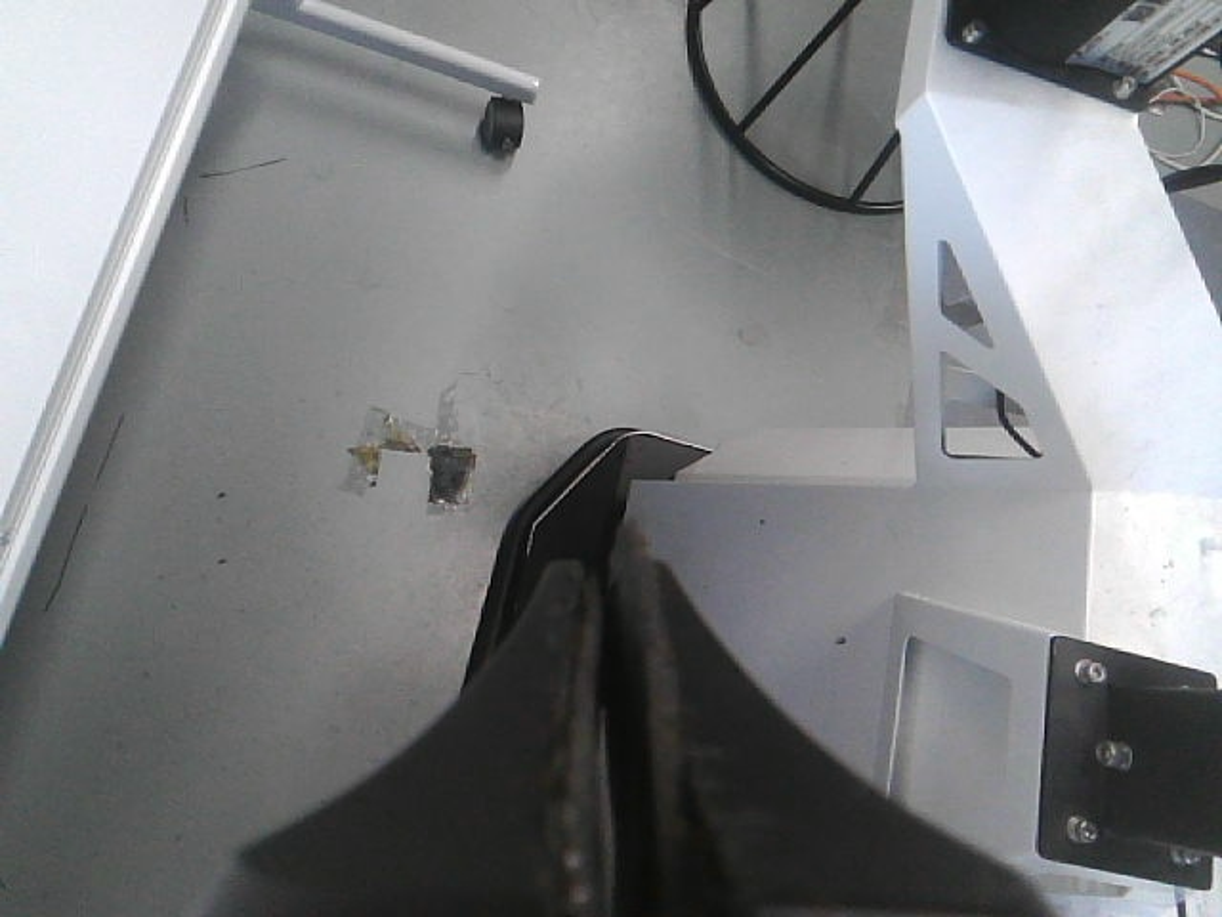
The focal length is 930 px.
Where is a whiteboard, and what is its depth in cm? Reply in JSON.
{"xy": [107, 85], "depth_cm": 34.7}
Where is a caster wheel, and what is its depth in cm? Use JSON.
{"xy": [503, 123], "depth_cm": 109.5}
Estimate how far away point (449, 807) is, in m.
0.066
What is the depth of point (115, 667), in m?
0.902
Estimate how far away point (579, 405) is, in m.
1.088
